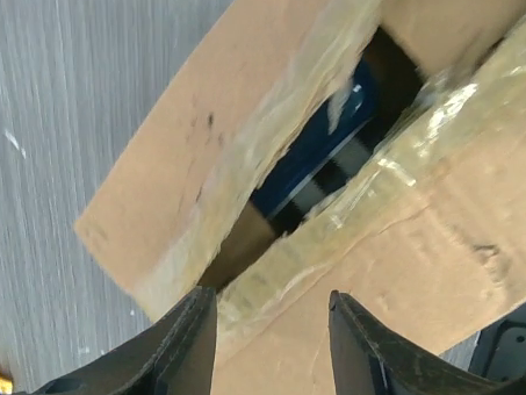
* **the box at (x=519, y=179) left or right of hand:** right
* **forward TCP travel left to the box at (x=519, y=179):** 39 millimeters
